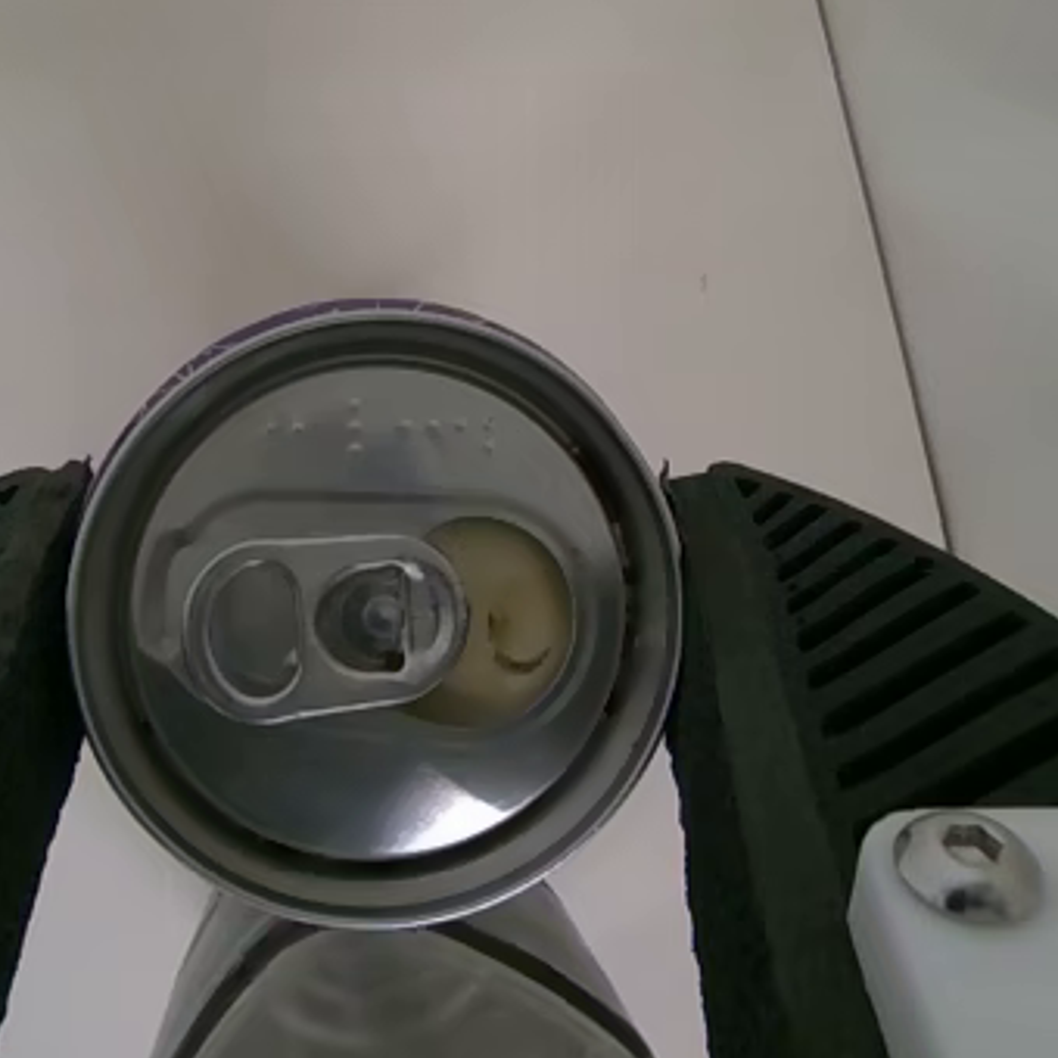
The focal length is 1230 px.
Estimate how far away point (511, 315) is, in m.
0.279
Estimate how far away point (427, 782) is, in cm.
10.6
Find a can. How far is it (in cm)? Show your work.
Pixel: (374, 592)
Edges: (374, 303), (374, 925)
Span in the image = 925 - 303 = 622 px
Physical span ~ 5.4 cm
Distance from the camera = focal length * physical span / span in the image = 1230 * 5.4 / 622 = 10.7 cm
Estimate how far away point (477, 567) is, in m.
0.109
